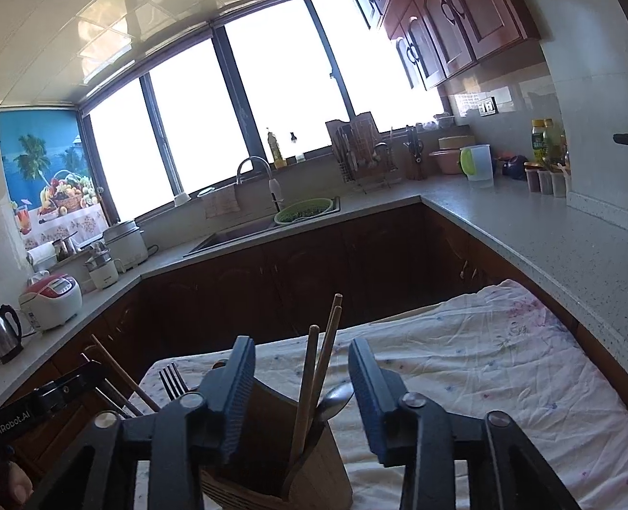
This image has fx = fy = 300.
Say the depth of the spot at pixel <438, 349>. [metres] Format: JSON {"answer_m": 0.396}
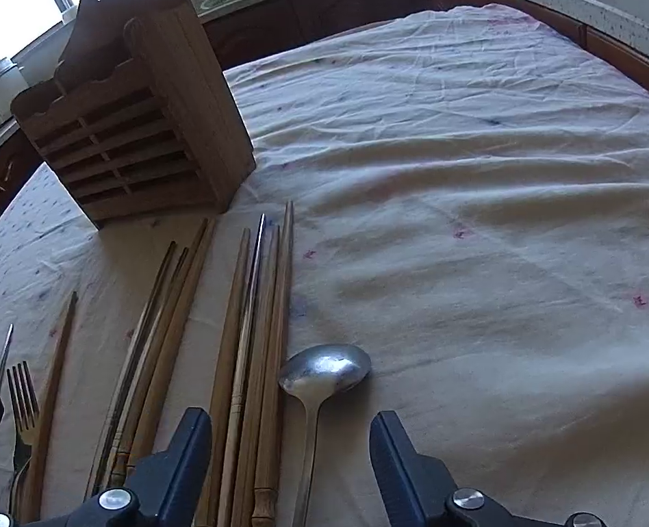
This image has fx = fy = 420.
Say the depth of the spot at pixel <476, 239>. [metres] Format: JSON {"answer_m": 0.189}
